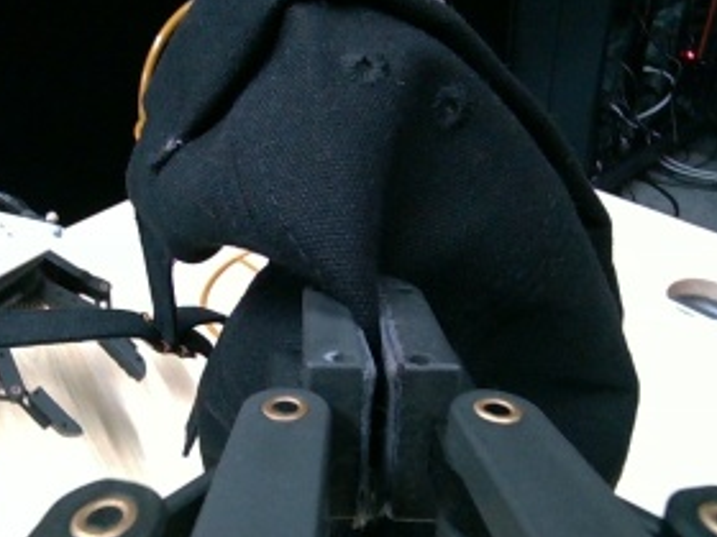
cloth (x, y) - (375, 136)
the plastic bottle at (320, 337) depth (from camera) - Can't see any plastic bottle.
